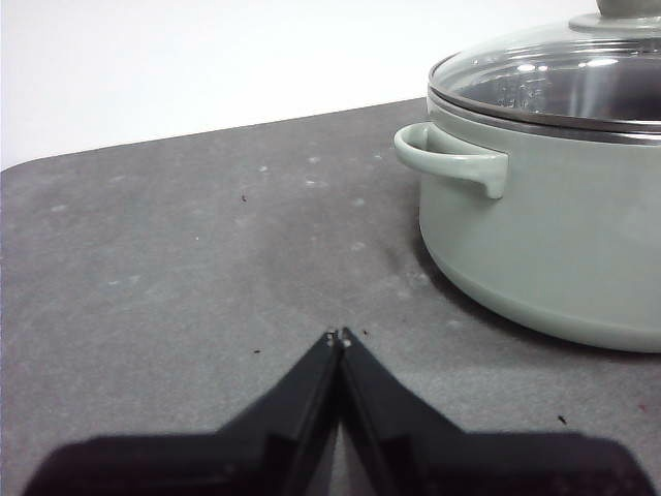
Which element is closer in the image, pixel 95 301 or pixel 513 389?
pixel 513 389

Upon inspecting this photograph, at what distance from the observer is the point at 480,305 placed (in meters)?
0.32

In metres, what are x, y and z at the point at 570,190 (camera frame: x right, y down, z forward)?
(0.110, -0.027, 0.223)

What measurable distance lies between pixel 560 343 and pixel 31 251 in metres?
0.47

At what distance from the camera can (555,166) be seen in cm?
22.3

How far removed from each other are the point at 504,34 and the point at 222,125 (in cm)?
49.0

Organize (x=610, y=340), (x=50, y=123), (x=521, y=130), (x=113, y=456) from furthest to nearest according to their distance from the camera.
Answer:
(x=50, y=123), (x=610, y=340), (x=521, y=130), (x=113, y=456)

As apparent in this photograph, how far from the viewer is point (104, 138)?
0.73 m

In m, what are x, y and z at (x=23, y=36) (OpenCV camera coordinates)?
(-0.427, -0.288, 0.635)

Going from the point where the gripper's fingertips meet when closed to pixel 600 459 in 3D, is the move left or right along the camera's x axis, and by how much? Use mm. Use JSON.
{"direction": "right", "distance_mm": 30}

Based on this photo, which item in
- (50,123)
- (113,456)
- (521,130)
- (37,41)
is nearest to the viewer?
(113,456)

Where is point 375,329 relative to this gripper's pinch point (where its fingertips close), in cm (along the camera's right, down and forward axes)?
(2.5, 2.7, 18.2)

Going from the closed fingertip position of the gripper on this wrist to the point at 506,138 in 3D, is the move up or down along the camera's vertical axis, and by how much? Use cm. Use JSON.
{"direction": "up", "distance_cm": 8.2}

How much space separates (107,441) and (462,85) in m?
0.34

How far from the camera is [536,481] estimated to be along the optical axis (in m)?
0.05

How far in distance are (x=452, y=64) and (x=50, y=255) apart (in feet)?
1.30

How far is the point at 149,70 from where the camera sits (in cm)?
69.4

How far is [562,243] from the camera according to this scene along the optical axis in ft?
0.78

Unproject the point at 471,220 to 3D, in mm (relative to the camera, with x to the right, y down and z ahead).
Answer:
(78, -17, 276)

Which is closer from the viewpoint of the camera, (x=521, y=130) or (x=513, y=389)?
(x=521, y=130)

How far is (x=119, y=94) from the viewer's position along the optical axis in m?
0.70

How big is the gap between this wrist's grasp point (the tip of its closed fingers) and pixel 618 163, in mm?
157

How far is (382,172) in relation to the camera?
21.20 inches

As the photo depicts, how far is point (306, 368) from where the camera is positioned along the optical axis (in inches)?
4.11

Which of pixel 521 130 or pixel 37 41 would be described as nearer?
pixel 521 130

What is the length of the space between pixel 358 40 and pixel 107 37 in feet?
1.20

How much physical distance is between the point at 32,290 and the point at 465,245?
13.96 inches
